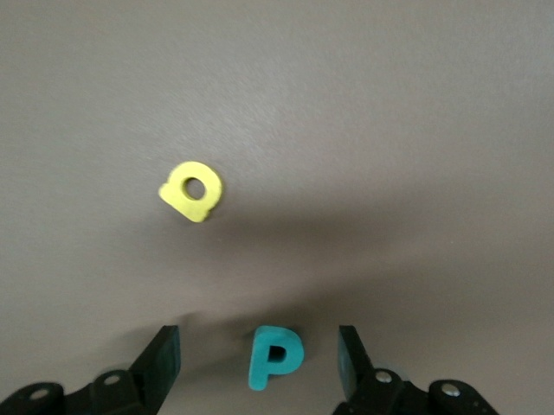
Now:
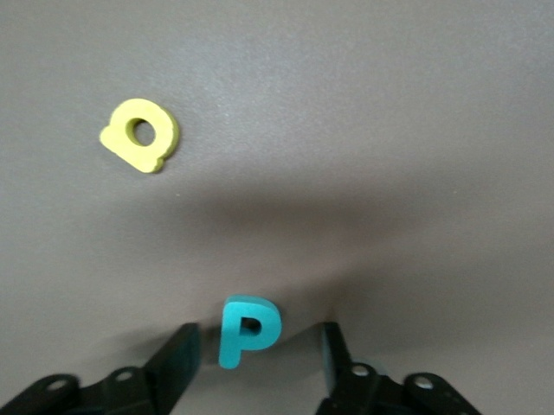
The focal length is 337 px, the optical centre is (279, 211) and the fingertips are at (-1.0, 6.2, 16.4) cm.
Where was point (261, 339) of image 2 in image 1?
[287, 364]
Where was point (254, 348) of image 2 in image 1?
[280, 373]
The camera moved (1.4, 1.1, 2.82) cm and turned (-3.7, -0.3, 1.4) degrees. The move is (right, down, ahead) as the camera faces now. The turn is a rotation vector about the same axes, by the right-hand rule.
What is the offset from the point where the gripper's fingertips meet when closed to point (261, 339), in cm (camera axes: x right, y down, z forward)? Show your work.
In image 1: (287, 364)
Lens distortion: small
With the camera's turn undone = (287, 364) rotated by (3.7, 0.3, -1.4) degrees = (292, 338)
Disparity in x = 292 − 261 = 31 px
Pixels from centre = 292 − 279 = 13 px
Depth = (focal length × move right − pixels from centre × move ahead) / disparity = (337 × 1.4 − 13 × 2.82) / 31 = (471.8 − 36.66) / 31 = 435.14 / 31 = 14.0 cm
Right of the camera = (x − centre x) × depth / focal length = (261 − 279) × 14.0 / 337 = -0.7 cm
Down from the camera = (y − centre y) × depth / focal length = (339 − 211) × 14.0 / 337 = 5.3 cm
From the fingertips = (right, down, depth) − fingertips = (-0.7, 5.3, 14.0) − (-1.0, 6.2, 16.4) = (0.3, -0.9, -2.4) cm
Is that point where the fingertips would close? maybe
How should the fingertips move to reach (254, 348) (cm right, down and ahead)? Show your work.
In image 1: (280, 373)
Lens distortion: small
With the camera's turn undone = (280, 373) rotated by (3.7, 0.3, -1.4) degrees = (285, 347)
Disparity in x = 285 − 254 = 31 px
Pixels from centre = 285 − 279 = 6 px
Depth = (focal length × move right − pixels from centre × move ahead) / disparity = (337 × 1.4 − 6 × 2.82) / 31 = (471.8 − 16.92) / 31 = 454.88 / 31 = 14.7 cm
Right of the camera = (x − centre x) × depth / focal length = (254 − 279) × 14.7 / 337 = -1.1 cm
Down from the camera = (y − centre y) × depth / focal length = (348 − 211) × 14.7 / 337 = 6.0 cm
From the fingertips = (right, down, depth) − fingertips = (-1.1, 6.0, 14.7) − (-1.0, 6.2, 16.4) = (-0.1, -0.2, -1.7) cm
Is that point where the fingertips would close? yes
